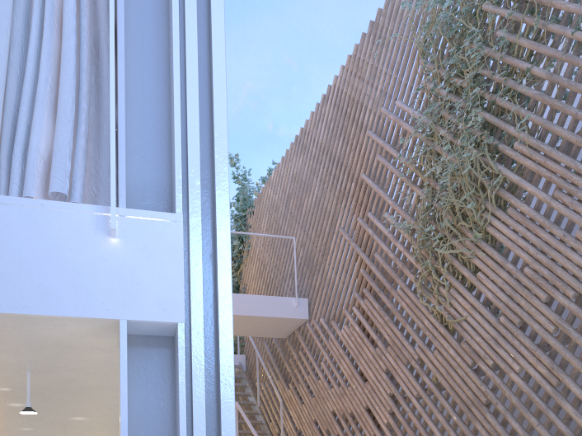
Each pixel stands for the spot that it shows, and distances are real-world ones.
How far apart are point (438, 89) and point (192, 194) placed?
2.99 metres

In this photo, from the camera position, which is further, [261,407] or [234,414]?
[261,407]

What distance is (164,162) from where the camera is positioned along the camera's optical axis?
1.18m

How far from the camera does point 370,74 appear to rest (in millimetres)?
4920

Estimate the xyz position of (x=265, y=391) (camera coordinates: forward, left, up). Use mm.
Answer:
(5910, 246, -1467)

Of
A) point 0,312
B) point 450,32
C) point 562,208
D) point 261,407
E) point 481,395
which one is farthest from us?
point 261,407

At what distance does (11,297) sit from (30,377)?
0.37 m

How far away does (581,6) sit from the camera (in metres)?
2.95

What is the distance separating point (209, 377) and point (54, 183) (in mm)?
382

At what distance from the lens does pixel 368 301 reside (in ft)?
14.0

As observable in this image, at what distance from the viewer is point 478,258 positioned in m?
3.27

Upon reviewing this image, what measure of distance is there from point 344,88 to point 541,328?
2882 mm

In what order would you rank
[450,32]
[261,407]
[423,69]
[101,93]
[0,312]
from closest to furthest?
[0,312], [101,93], [450,32], [423,69], [261,407]

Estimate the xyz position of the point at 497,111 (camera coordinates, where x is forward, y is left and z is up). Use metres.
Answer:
(3.45, -0.96, 0.47)

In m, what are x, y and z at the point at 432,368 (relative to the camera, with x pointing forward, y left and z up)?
(3.43, -0.72, -0.74)

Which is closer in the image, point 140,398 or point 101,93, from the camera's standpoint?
point 140,398

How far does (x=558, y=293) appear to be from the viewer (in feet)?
8.83

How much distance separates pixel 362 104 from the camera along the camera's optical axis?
4967 mm

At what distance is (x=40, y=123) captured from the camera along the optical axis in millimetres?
1192

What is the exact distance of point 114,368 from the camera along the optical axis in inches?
48.0

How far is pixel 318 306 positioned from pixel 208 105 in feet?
13.5

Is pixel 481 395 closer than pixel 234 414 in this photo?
No

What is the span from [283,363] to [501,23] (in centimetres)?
320
